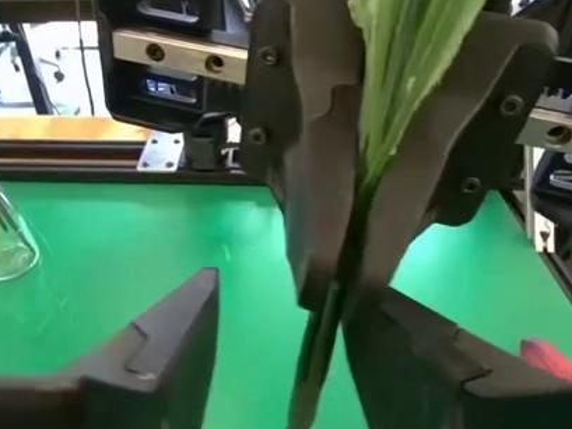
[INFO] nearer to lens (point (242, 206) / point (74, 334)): Point (74, 334)
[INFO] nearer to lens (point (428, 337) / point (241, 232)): Point (428, 337)
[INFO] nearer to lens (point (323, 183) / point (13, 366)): Point (323, 183)
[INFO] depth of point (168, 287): 17 inches
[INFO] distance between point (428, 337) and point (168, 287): 15 inches
